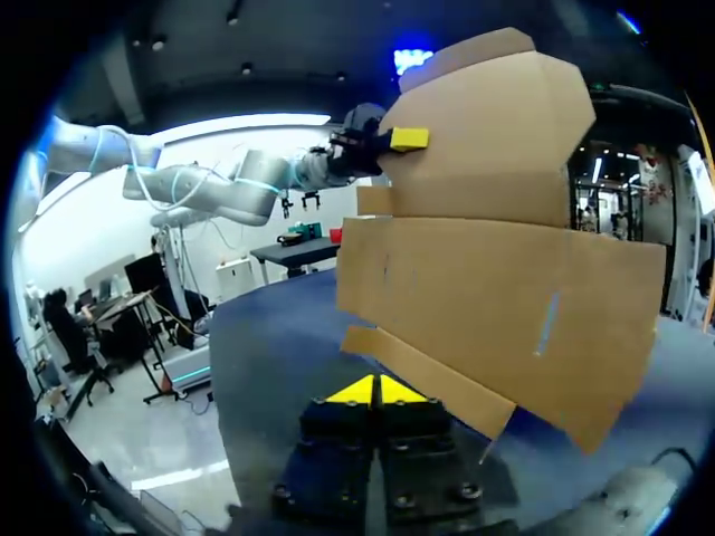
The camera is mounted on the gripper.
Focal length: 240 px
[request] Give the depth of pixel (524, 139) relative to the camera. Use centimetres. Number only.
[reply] 12.9
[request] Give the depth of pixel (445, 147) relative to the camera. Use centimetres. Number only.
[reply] 19.5
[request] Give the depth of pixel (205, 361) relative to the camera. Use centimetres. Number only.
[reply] 120.0
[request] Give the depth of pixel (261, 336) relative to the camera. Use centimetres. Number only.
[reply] 38.9
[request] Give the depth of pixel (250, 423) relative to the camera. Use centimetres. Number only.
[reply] 19.6
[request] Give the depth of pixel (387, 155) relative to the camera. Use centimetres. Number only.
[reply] 26.5
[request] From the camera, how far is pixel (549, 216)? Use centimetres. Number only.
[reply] 12.8
